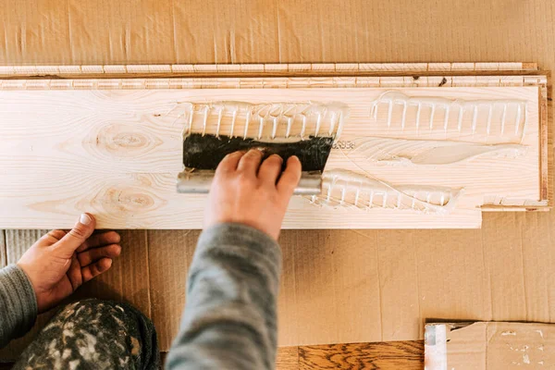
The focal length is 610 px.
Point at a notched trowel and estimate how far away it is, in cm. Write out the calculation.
Location: (259, 135)
Opposite edges: (183, 144), (340, 129)
Apparent span = √((340 − 183)² + (144 − 129)²) = 158 px
Actual span ≈ 20.8 cm
Distance = focal length × actual span / apparent span = 610 × 20.8 / 158 = 80.3 cm
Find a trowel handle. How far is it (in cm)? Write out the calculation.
Location: (207, 177)
Opposite edges: (178, 182), (320, 182)
Apparent span = 320 − 178 = 142 px
Actual span ≈ 18.2 cm
Distance = focal length × actual span / apparent span = 610 × 18.2 / 142 = 78.2 cm
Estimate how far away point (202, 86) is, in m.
0.823
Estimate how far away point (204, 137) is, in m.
0.805
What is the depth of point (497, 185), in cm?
82.2
